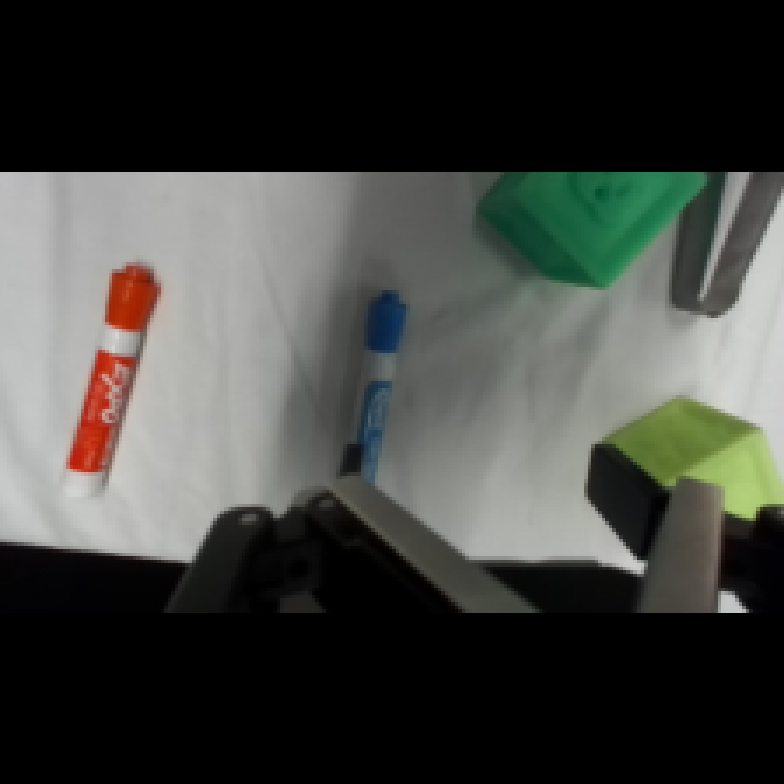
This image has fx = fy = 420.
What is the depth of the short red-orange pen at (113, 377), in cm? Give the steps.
Actual span ~ 12.2 cm
Opposite edges: (86, 495), (139, 266)
Span in pixels = sqrt((139 - 86)**2 + (495 - 266)**2) = 235 px
Depth = focal length * actual span / span in pixels = 420 * 12.2 / 235 = 21.8 cm
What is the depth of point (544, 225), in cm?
16.7
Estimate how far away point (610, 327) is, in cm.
23.3
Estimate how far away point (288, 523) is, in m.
0.105
